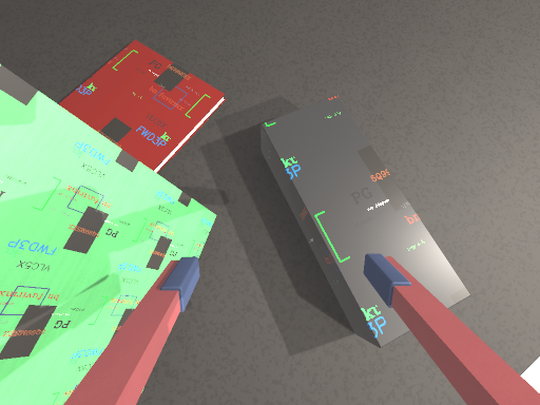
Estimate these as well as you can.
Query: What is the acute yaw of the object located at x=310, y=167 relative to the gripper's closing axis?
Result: 66 degrees
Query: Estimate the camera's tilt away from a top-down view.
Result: 18 degrees
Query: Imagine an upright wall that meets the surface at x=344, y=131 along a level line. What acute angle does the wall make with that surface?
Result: 90 degrees
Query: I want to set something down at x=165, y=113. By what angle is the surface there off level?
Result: 0 degrees
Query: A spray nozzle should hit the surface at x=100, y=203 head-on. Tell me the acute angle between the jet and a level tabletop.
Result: 21 degrees
